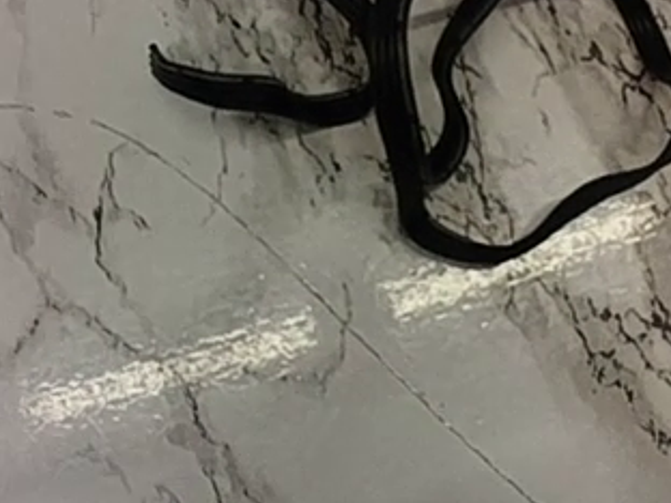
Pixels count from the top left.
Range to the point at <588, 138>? About 6.3 in
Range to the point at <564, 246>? About 6.2 in
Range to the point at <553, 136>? About 6.3 in
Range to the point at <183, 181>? About 6.4 in
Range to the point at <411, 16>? About 6.5 in
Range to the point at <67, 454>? About 6.1 in
